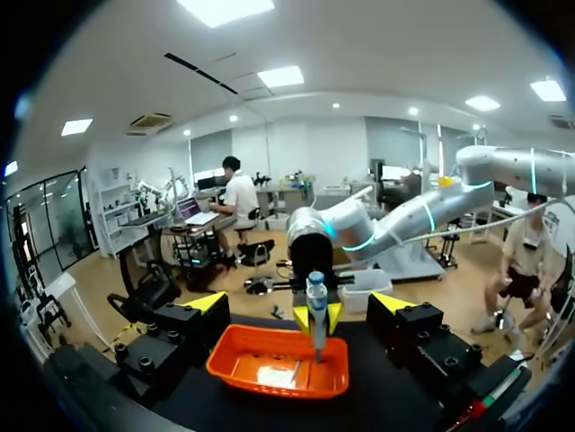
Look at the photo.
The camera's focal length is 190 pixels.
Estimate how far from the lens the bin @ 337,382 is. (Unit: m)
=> 0.31 metres.
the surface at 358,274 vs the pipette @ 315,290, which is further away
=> The surface at 358,274.
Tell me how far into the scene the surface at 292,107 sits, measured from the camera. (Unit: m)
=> 3.60 metres.
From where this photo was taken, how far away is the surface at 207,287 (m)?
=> 1.97 metres.
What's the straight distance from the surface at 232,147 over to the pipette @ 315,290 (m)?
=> 5.62 metres.
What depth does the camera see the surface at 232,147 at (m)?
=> 4.98 metres.
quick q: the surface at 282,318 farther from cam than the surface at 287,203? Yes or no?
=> No.
